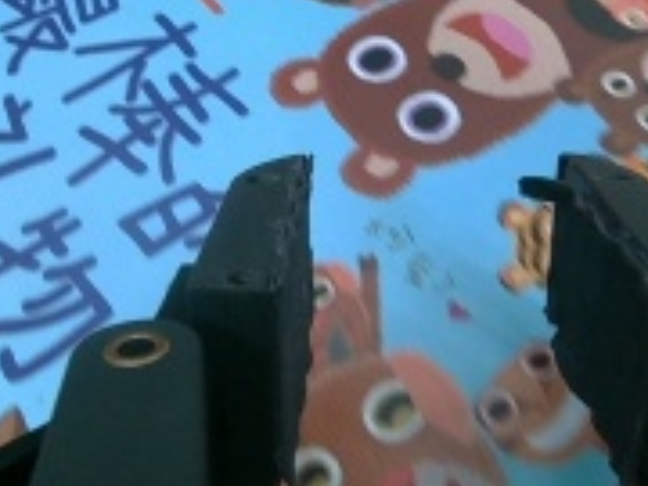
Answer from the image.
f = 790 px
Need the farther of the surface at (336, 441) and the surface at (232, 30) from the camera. The surface at (232, 30)
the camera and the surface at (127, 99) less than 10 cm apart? No
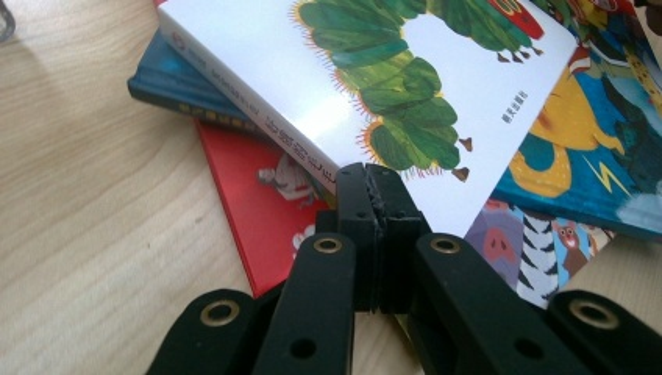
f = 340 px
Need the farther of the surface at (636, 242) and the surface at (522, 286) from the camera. The surface at (636, 242)
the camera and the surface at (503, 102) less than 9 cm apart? No
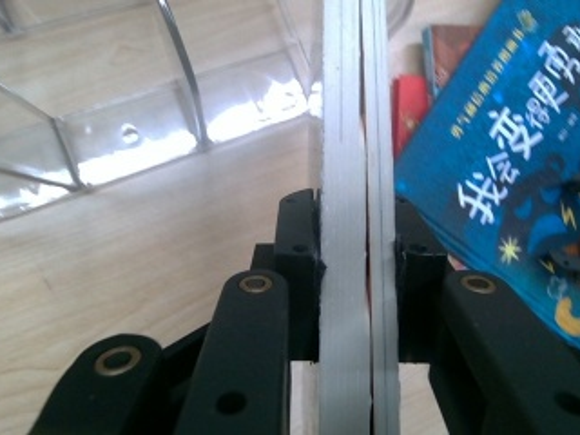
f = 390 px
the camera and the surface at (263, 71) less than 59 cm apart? Yes
